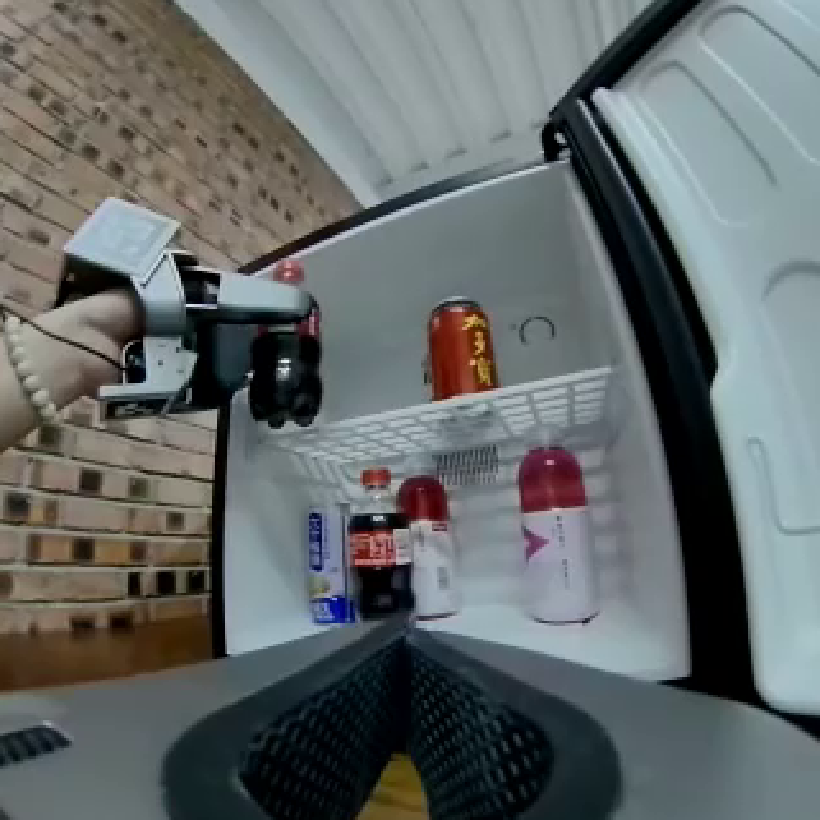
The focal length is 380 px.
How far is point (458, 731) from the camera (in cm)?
7.8
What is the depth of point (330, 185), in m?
1.412
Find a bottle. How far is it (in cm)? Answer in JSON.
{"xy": [560, 578], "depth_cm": 31.8}
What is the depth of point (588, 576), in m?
0.322
